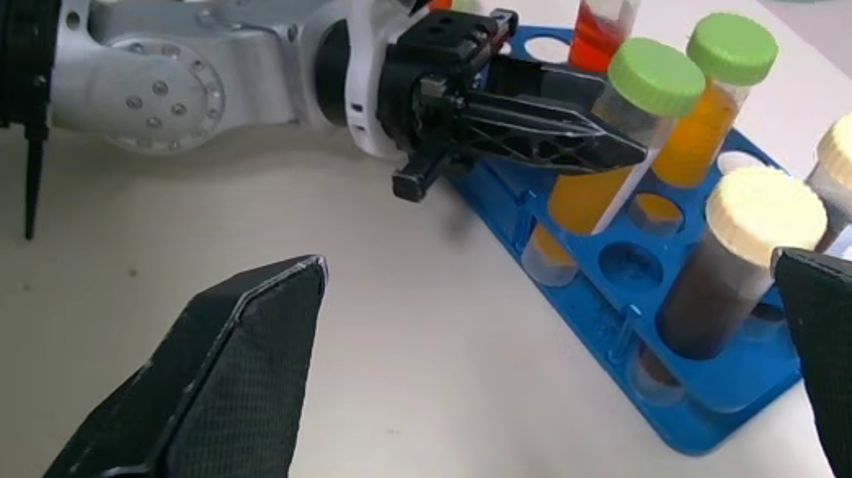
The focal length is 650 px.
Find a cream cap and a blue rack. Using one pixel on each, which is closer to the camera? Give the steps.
Cream cap: pixel (764, 211), depth ≈ 20.7 cm
Blue rack: pixel (629, 265), depth ≈ 27.8 cm
Depths: 20.7 < 27.8
Closer to the camera: cream cap
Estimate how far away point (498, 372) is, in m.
0.272
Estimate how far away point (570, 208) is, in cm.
27.7
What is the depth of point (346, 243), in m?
0.301
